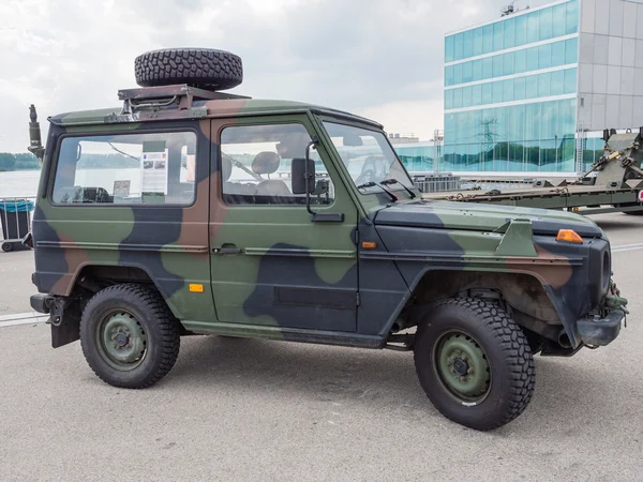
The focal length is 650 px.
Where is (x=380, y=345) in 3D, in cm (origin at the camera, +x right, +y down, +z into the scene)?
(40, 70, 434)

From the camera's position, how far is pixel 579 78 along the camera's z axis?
41.4m

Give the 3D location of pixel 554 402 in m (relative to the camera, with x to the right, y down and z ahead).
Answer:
(1.65, 1.14, 4.59)

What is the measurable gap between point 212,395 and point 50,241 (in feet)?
5.89

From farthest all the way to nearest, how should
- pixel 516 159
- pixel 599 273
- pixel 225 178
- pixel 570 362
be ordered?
pixel 516 159
pixel 570 362
pixel 225 178
pixel 599 273

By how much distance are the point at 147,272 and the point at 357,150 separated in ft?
5.98

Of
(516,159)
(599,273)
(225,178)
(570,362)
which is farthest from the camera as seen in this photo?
(516,159)

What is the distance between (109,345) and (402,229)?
98.0 inches

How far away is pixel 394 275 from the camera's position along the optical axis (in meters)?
4.24

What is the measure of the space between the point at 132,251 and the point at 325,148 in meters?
1.70

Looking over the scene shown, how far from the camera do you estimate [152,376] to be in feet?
16.1

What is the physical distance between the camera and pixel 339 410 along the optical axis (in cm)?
449

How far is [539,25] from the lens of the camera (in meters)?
43.6

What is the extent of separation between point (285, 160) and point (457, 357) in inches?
69.0

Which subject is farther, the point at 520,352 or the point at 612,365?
the point at 612,365

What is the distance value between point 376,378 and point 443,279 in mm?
1165

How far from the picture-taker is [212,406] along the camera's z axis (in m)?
4.62

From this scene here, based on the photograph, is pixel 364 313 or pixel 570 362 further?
pixel 570 362

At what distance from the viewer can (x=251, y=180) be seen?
15.1 feet

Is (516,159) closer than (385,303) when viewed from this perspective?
No

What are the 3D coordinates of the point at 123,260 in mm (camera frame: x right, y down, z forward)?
(-1506, 151, 4941)

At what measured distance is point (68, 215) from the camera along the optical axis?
201 inches

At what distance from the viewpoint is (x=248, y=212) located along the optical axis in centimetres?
457
